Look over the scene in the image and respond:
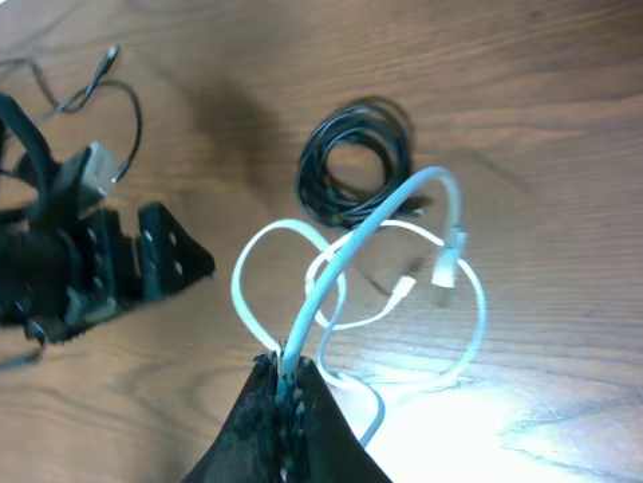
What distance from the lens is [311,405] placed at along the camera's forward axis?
0.07 meters

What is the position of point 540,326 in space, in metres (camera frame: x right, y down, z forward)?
(0.160, 0.063, 0.338)

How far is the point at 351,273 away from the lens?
39.4 centimetres

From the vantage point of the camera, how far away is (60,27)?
1.836ft

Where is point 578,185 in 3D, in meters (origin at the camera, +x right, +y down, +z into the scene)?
(0.183, -0.040, 0.332)

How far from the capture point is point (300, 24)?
0.42 metres

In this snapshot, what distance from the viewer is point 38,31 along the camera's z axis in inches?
22.81

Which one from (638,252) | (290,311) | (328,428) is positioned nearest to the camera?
(328,428)

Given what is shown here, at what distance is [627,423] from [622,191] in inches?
6.23

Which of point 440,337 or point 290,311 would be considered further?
point 290,311

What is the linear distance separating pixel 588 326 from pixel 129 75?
20.79 inches

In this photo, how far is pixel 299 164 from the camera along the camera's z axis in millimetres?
408

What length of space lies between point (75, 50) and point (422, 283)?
0.53 m

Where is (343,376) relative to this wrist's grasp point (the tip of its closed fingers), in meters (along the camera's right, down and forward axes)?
(0.029, 0.086, 0.299)

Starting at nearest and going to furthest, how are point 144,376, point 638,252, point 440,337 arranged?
point 638,252 → point 440,337 → point 144,376

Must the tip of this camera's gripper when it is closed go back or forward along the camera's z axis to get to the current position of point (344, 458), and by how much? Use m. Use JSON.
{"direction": "back", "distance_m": 0.035}

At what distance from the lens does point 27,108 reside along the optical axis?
0.58 meters

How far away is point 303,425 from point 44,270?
0.23 m

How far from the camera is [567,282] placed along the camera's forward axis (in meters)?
0.33

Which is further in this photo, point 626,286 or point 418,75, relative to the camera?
point 418,75

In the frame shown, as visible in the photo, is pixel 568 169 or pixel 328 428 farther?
pixel 568 169

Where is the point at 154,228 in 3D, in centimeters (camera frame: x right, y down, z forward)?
(-10.9, -0.8, 27.4)

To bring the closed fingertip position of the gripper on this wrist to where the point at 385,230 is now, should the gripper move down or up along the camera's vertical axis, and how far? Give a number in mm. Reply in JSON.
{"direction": "up", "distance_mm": 44}

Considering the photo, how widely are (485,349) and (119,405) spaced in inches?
16.12

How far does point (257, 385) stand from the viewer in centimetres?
8.1

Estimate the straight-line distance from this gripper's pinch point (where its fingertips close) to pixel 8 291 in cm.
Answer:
20.6

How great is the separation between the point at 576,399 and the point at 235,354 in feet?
0.95
